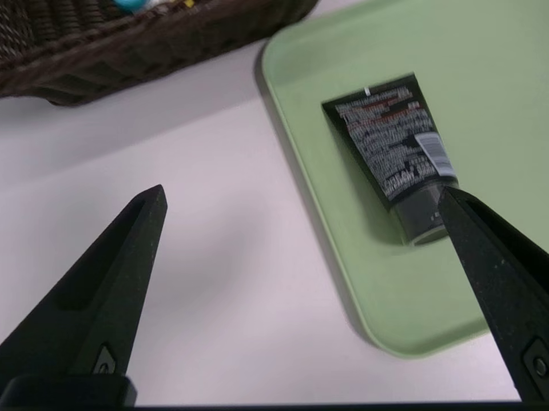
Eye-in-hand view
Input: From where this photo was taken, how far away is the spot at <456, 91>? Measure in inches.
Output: Roughly 11.4 inches.
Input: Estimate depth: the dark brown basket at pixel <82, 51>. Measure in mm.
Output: Roughly 208 millimetres.
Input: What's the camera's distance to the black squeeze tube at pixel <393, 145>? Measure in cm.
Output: Roughly 25.2 centimetres.
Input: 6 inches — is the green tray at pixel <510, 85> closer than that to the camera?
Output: No.
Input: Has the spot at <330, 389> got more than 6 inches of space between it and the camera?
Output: Yes.
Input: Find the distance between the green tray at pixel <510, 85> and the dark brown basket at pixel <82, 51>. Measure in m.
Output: Roughly 0.307 metres.
